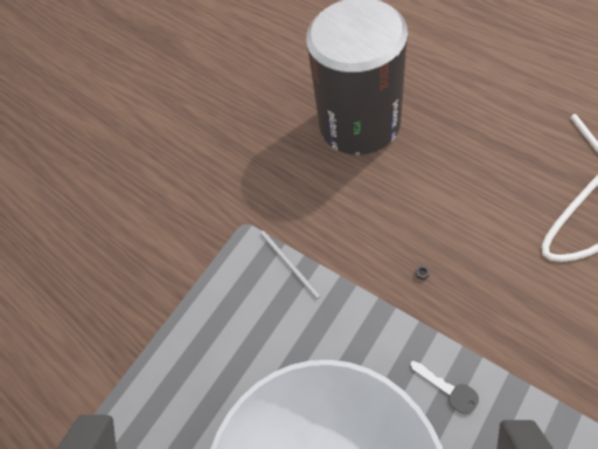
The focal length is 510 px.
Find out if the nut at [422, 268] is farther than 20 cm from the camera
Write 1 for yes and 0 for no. 1
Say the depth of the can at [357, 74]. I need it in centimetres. It's 36.1 cm away.
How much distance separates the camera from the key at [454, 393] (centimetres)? 34.8 cm, roughly.
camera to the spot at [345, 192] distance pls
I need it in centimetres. It's 43.8 cm away.
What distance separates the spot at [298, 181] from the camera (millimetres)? Somewhere near 449 mm.
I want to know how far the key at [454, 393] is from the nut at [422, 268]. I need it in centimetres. Roughly 9.4 cm.
